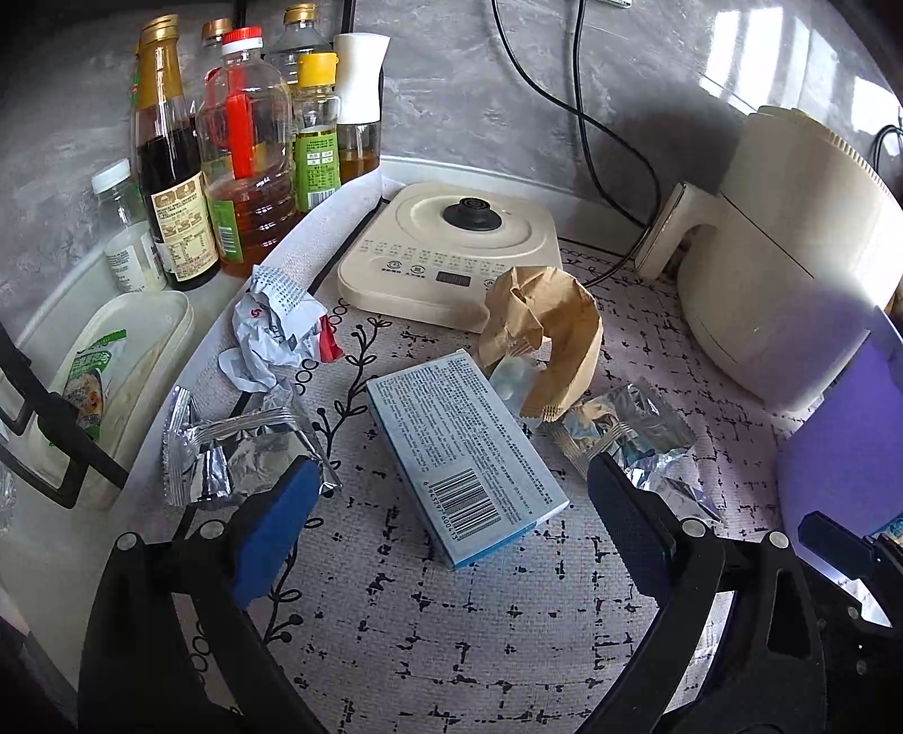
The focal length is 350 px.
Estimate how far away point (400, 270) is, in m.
0.24
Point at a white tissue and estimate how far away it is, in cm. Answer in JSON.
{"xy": [277, 317], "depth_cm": 16.7}
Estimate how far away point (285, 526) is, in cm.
8.2
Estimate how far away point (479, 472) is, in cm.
15.5
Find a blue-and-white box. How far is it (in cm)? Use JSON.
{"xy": [472, 470], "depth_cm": 15.5}
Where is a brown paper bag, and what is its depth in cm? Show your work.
Position in the image: (531, 304)
Endpoints: (481, 333), (598, 352)
Span in the image = sqrt((598 - 481)^2 + (352 - 333)^2) = 119 px
Physical span ≈ 6.8 cm
Distance = focal length * physical span / span in the image = 350 * 6.8 / 119 = 20.0 cm
